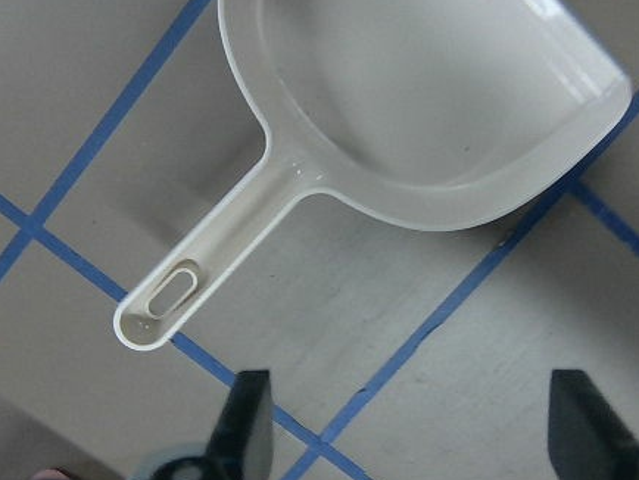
Work out how far the spot at pixel column 202, row 134 is from the camera's viewpoint.
Answer:
42.1 centimetres
Not the pixel distance, the real one: how far is the spot at pixel column 604, row 283 from the spot at pixel column 164, row 131?
Answer:
29.2 centimetres
I'm checking: the spot at pixel column 164, row 131 further than 60 centimetres from the camera?
Answer:
No
The spot at pixel column 539, row 277 is less than 90 centimetres from camera, true?
Answer:
Yes
What's the camera's distance to the spot at pixel column 483, row 208?
Answer:
38.2 centimetres
What is the depth value of the spot at pixel column 604, row 283?
Answer:
43.3 centimetres
In this picture, how far from the camera is the spot at pixel column 583, row 168?
Answer:
41.6 centimetres
i need the depth for the spot at pixel column 365, row 223
Answer:
43.0 centimetres
